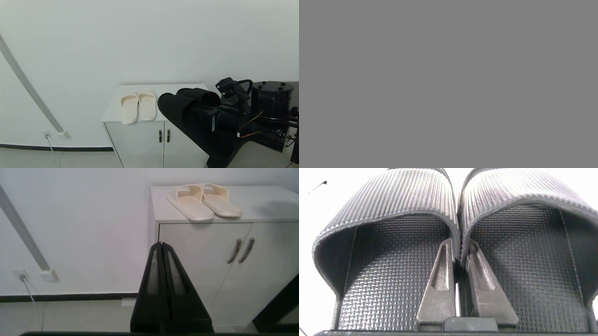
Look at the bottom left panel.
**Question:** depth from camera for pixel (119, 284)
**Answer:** about 0.828 meters

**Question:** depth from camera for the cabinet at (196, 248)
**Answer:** about 0.386 meters

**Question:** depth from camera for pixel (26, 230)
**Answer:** about 0.586 meters

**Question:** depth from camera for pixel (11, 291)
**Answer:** about 0.816 meters

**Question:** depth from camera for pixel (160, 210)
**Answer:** about 0.359 meters

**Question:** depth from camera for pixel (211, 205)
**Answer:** about 0.362 meters

